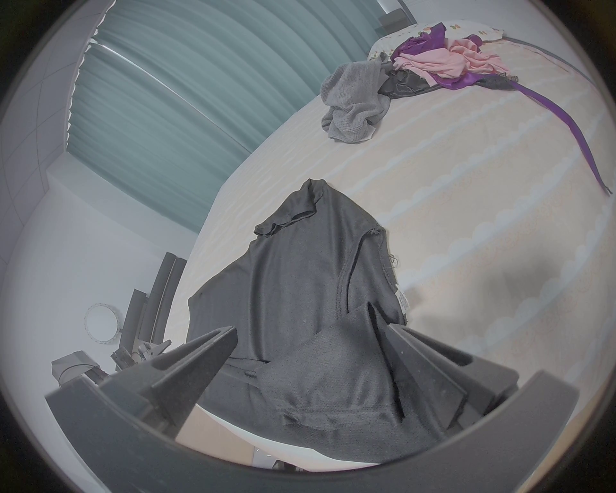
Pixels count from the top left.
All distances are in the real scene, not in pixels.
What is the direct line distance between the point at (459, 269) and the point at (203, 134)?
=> Looks like 74.7 inches.
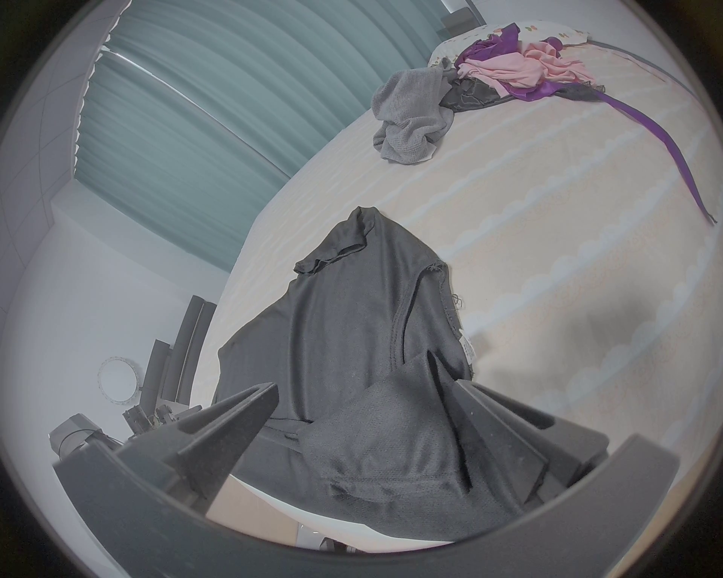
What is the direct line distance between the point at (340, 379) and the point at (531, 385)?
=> Looks like 6.7 inches.
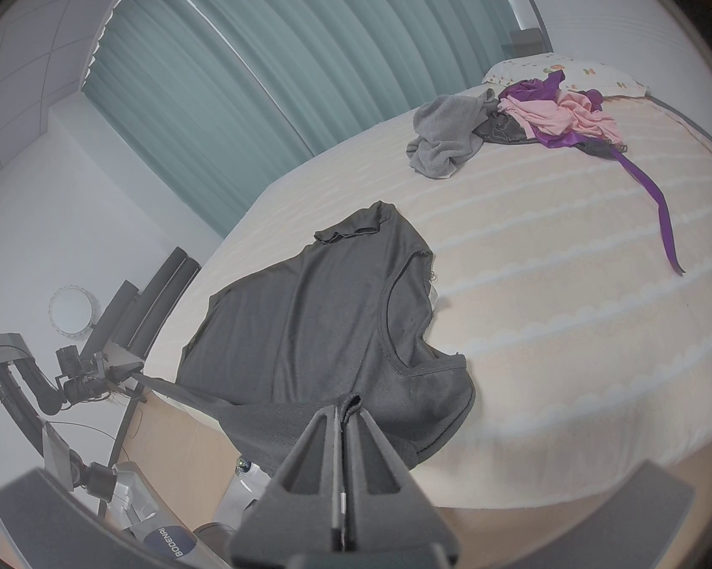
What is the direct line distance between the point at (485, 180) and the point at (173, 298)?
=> Looks like 99.6 inches.
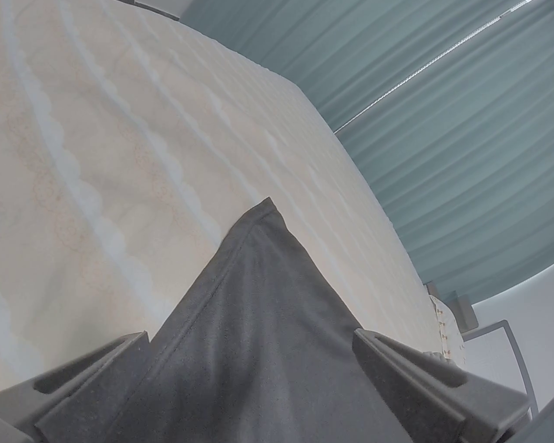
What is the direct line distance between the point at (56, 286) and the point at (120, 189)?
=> Looks like 3.0 inches.
